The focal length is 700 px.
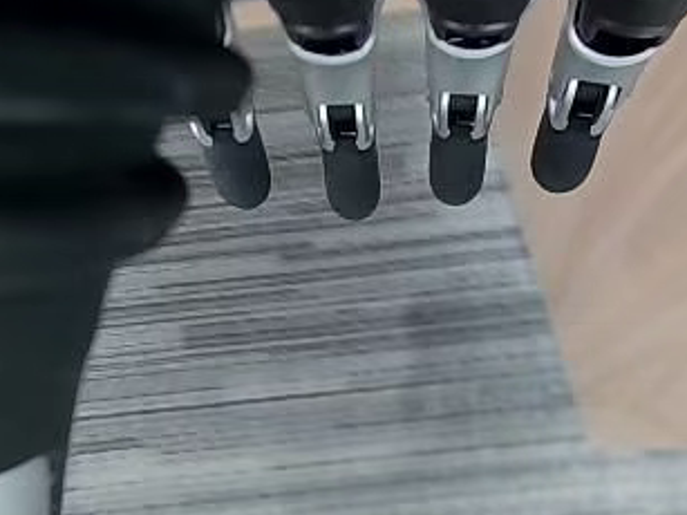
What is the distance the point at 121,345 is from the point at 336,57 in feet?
1.863

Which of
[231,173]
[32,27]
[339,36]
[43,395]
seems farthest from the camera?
[231,173]

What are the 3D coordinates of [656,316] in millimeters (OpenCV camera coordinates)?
(179, 35, 408)

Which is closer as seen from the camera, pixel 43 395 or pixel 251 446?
pixel 43 395

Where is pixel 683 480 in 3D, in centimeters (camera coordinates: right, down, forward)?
(28.9, 18.9, 58.7)

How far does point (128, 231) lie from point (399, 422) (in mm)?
575

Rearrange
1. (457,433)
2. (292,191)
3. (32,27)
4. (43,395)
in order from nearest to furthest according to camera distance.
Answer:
1. (32,27)
2. (43,395)
3. (457,433)
4. (292,191)

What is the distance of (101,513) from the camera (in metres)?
0.619

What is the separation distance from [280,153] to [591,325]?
331 mm

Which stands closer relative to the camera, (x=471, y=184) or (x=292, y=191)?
(x=471, y=184)

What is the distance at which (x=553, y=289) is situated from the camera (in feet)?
1.977

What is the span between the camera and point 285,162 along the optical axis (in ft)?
2.269

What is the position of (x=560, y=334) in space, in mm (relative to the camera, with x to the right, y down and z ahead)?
(189, 68, 617)

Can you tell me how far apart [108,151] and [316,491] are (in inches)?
23.11

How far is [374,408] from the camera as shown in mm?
625

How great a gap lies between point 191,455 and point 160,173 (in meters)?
0.599

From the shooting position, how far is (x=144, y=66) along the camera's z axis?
6.6 centimetres

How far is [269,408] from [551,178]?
1.661ft

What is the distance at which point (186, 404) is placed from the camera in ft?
2.097

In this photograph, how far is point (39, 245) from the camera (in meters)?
0.061

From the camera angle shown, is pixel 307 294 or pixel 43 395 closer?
pixel 43 395

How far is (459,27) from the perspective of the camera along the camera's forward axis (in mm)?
131

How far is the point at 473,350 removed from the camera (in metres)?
0.631
